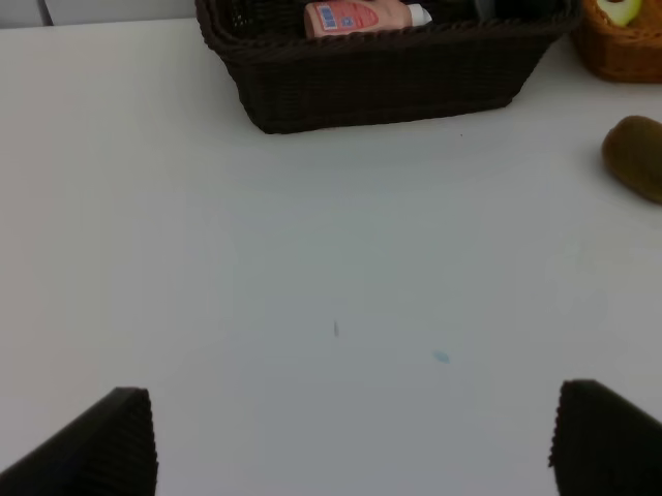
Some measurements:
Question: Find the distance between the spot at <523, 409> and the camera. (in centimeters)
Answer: 39.5 centimeters

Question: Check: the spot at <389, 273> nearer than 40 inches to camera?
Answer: yes

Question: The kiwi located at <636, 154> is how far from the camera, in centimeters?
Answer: 49.8 centimeters

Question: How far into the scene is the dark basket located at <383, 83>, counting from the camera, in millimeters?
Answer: 510 millimeters

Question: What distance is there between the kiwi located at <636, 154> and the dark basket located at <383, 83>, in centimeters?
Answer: 20.7 centimeters

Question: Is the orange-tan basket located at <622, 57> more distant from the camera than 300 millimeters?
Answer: yes

